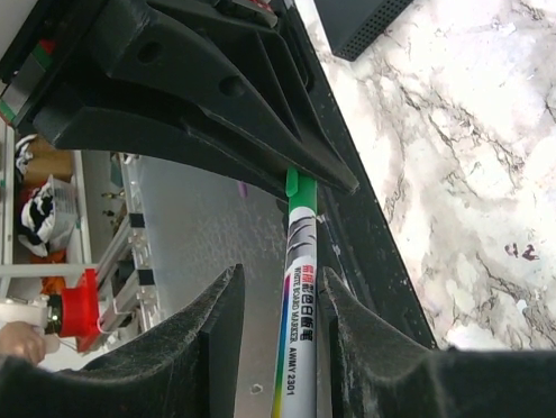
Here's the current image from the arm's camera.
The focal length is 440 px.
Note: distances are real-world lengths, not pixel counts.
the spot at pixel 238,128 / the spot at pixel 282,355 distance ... 3.3 in
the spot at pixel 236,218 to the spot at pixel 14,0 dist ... 17.9 in
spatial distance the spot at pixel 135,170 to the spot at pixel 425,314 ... 27.9 in
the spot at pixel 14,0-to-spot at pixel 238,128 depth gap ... 1.8 in
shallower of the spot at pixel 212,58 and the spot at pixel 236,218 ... the spot at pixel 212,58
